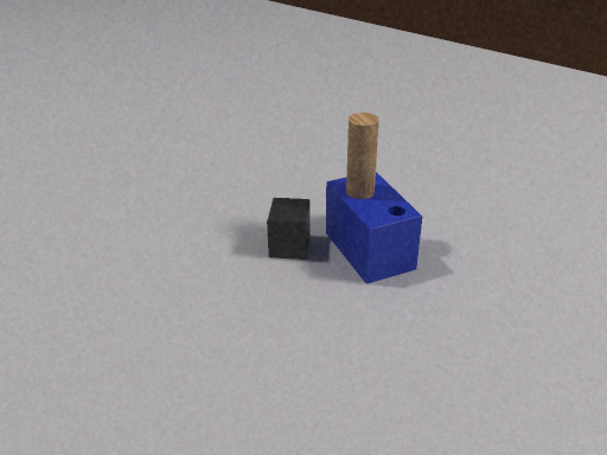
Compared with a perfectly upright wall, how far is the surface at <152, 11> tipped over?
Around 90 deg
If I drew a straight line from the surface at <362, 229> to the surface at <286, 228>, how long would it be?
Around 57 millimetres
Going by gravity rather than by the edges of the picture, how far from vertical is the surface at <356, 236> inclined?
Around 0 deg
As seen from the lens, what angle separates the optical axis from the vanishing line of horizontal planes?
Around 35 deg
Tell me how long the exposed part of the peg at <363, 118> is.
Around 57 millimetres
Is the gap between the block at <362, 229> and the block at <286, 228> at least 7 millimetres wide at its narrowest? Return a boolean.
True
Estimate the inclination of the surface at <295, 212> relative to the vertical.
Around 90 deg
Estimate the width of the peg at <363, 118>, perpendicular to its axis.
Around 20 millimetres
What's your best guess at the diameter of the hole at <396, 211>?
Around 12 millimetres
